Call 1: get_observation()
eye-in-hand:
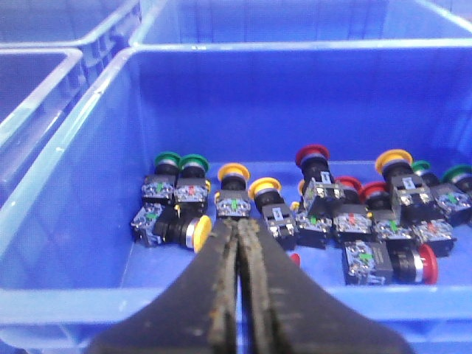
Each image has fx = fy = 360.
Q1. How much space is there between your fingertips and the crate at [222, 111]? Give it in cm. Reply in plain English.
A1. Measured from the fingertips, the crate at [222, 111] is 33.5 cm away.

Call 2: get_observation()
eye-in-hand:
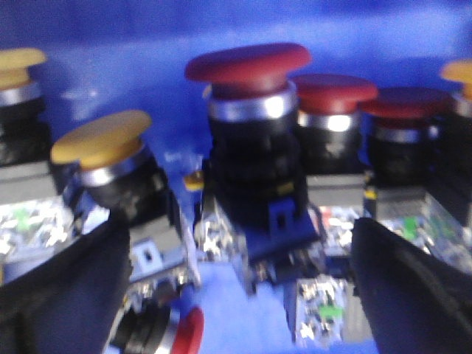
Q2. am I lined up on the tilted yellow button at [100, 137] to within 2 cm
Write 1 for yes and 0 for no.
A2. 0

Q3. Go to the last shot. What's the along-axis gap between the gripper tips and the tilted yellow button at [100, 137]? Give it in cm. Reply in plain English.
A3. The forward offset of the tilted yellow button at [100, 137] from the gripper's fingertips along the tool axis is 2.1 cm.

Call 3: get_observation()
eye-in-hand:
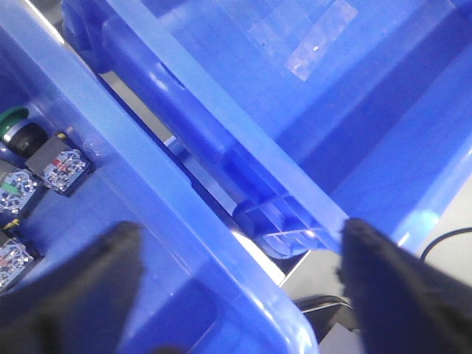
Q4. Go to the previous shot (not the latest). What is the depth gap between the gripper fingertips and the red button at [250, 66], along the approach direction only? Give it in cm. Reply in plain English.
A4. The forward distance from the fingertips along the gripper's pointing direction to the red button at [250, 66] is 1.5 cm.

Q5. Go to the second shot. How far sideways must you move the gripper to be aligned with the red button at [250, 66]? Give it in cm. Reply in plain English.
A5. The left/right gap between the gripper fingers and the red button at [250, 66] measures 0.5 cm right.

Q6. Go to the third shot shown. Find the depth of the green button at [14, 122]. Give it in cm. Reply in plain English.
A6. In camera coordinates, the green button at [14, 122] has a depth of 30.7 cm.

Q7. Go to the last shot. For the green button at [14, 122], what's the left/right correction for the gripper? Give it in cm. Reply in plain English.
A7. The lateral shift required before the jaws line up with the green button at [14, 122] is 18.2 cm left.

